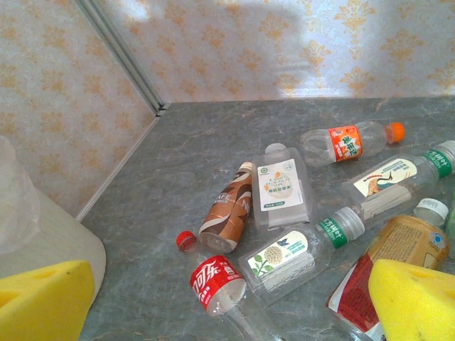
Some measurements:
Q1. To center the gripper on the brown bottle located at <222, 229>, go left or right? Return JSON.
A1. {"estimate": "left"}

Q2. How far forward along the gripper's pointing direction does the brown bottle located at <222, 229> sit relative to the gripper's fingertips? Use centimeters. Return JSON.
A2. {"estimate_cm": 24.7}

